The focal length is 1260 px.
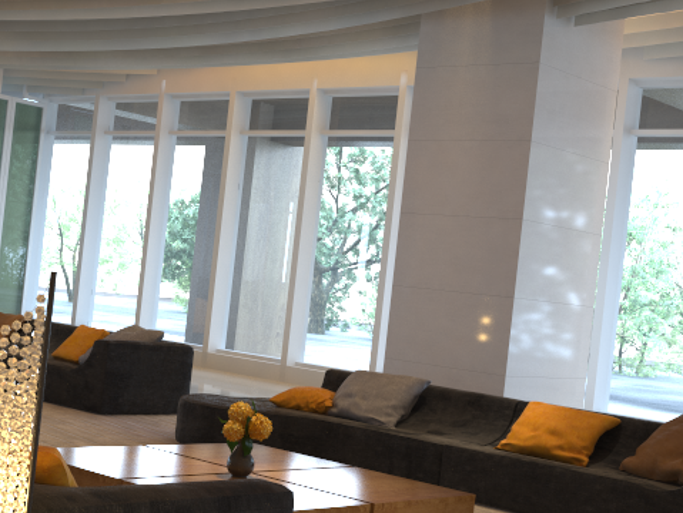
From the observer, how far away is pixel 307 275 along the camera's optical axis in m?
15.1

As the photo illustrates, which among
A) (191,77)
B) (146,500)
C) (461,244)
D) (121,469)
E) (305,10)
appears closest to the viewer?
(146,500)

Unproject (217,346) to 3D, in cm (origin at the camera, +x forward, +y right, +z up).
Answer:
(1596, -157, -115)

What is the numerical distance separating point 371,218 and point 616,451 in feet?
24.3

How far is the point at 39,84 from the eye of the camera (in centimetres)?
1804

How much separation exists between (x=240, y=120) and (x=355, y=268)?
272 centimetres

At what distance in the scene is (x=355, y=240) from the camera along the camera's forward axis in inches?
578

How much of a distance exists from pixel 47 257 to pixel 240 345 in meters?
4.30

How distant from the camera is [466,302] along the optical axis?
10.3 metres

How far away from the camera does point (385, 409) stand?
8239mm

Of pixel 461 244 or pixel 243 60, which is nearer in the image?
pixel 461 244

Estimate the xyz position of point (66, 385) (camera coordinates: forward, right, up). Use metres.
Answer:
(9.88, -2.16, -1.01)

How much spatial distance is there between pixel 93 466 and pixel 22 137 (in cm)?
1320

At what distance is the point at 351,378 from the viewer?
8.62m

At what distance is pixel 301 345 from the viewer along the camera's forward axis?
1510 cm

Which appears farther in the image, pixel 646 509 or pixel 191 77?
pixel 191 77

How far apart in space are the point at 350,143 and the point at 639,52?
3.89 m

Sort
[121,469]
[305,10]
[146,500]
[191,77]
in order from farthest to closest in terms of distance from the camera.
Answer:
[191,77]
[305,10]
[121,469]
[146,500]

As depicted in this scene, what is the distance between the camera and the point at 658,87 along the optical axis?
40.4ft

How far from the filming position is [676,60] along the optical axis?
39.2ft

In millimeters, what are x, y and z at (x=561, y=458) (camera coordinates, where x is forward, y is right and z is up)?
(7290, 1271, -1168)

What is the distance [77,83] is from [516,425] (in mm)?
11792

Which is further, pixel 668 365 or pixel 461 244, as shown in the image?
pixel 668 365
